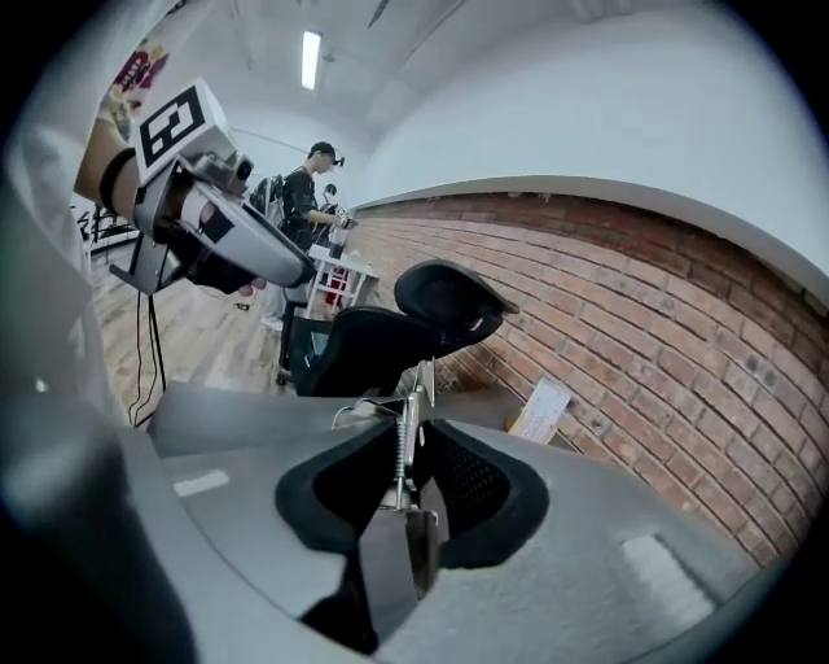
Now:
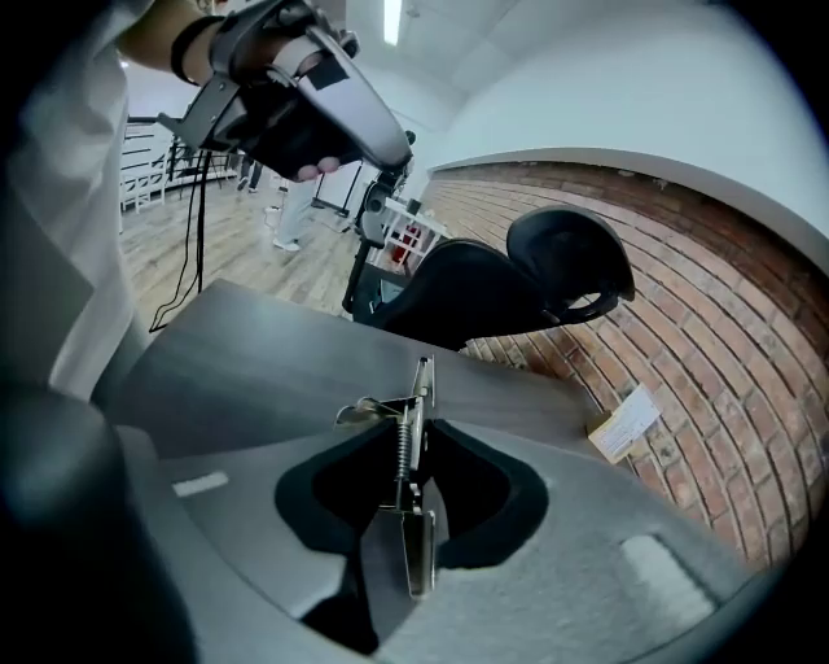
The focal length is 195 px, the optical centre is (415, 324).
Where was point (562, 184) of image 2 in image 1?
[462, 214]
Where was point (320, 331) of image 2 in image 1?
[255, 407]
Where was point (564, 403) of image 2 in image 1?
[480, 412]
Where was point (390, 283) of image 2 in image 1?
[321, 334]
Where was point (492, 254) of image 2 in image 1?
[382, 314]
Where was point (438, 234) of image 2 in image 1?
[363, 274]
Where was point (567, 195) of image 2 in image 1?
[467, 223]
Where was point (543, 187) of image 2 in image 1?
[447, 219]
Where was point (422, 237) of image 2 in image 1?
[350, 279]
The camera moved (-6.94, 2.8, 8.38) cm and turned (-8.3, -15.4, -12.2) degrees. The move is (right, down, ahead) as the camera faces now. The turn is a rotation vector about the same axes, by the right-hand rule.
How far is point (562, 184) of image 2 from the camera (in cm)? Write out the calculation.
Same point in image 1: (462, 214)
Lens distortion: too large to triangulate
Depth ≈ 64.3 cm
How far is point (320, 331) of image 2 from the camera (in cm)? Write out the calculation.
Same point in image 1: (255, 407)
Lens distortion: too large to triangulate
Depth ≈ 18.7 cm
